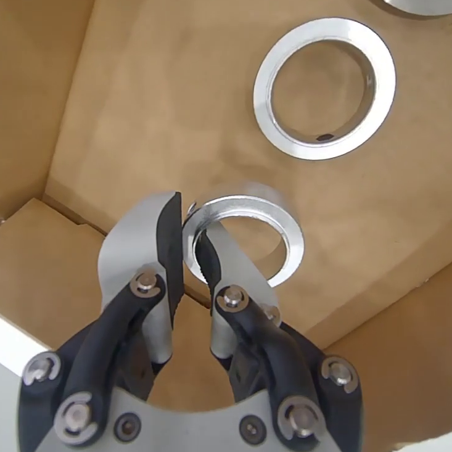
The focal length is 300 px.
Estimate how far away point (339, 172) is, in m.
0.128
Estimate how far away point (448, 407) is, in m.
0.104
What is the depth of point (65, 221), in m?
0.179
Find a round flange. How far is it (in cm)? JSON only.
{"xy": [373, 56], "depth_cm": 9.6}
